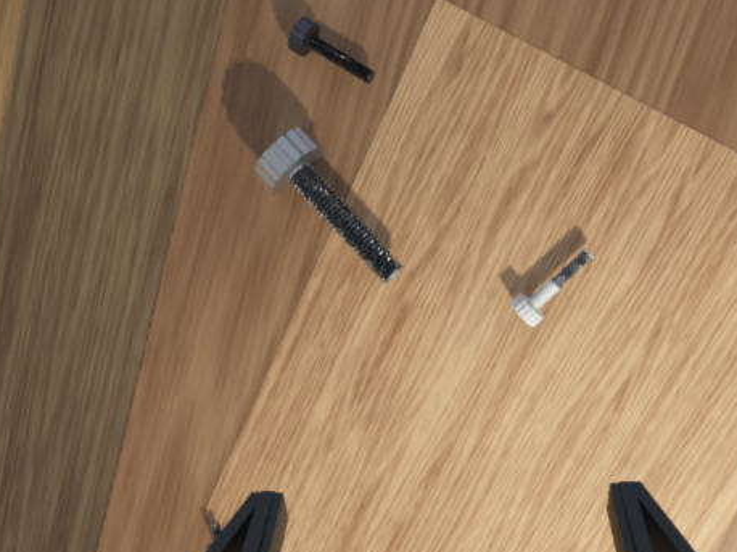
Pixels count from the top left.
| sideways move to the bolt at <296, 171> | Left by 8.3 cm |
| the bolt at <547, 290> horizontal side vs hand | Right |
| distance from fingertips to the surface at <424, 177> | 32.4 cm |
